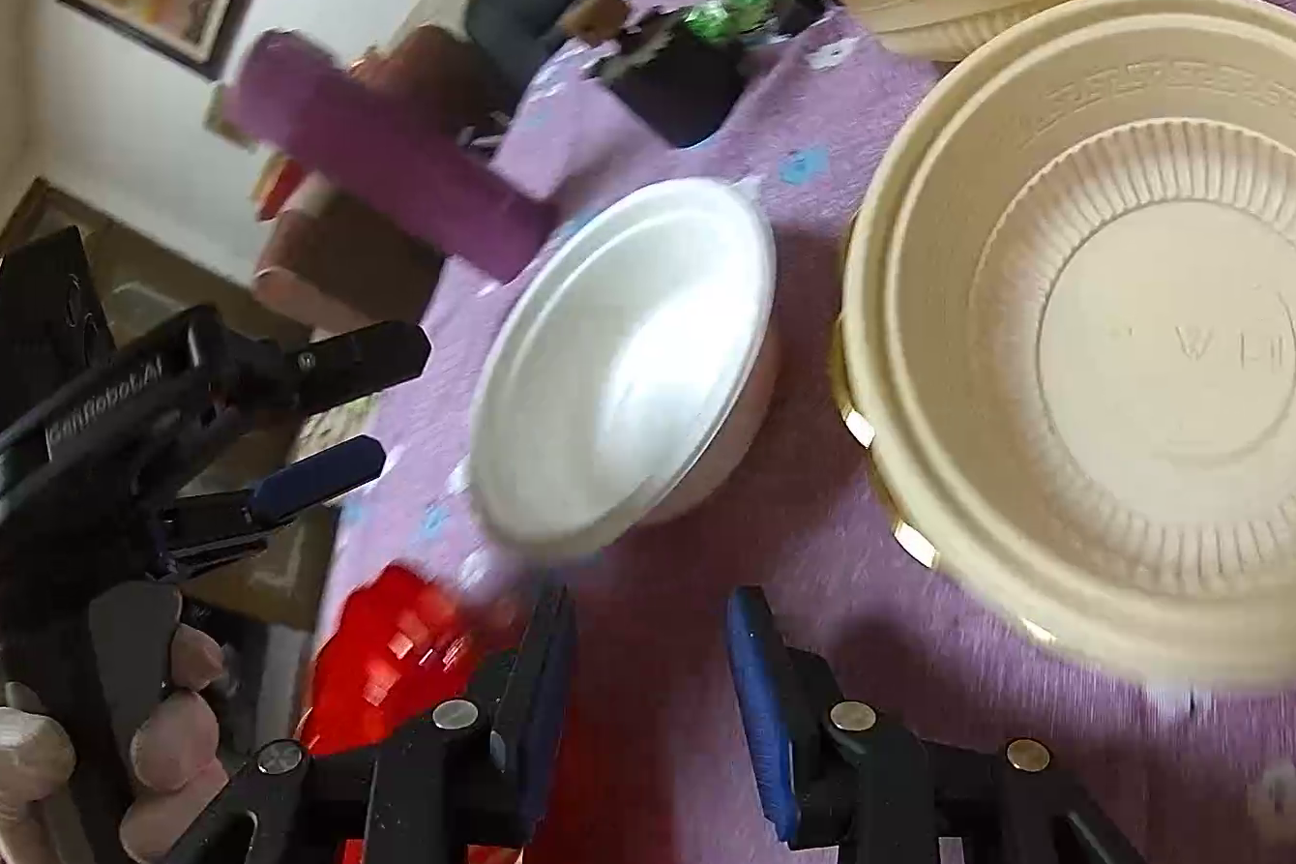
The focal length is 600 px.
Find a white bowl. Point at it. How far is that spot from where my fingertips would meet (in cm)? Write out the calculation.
Where the fingertips would meet: pixel (651, 610), depth ≈ 12.9 cm
White bowl: pixel (626, 383), depth ≈ 22.7 cm
Forward = object depth − fingertip depth = 22.7 − 12.9 = 9.8 cm
Right of the fingertips ≈ -0.9 cm
Down from the fingertips ≈ -6.1 cm
Distance = √(forward² + right² + down²) = √(9.8² + (-0.9)² + (-6.1)²) = 11.6 cm
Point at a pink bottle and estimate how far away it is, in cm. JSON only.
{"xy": [357, 134], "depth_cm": 28.0}
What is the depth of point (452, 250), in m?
0.359
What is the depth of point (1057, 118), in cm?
11.2
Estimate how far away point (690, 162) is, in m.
0.275
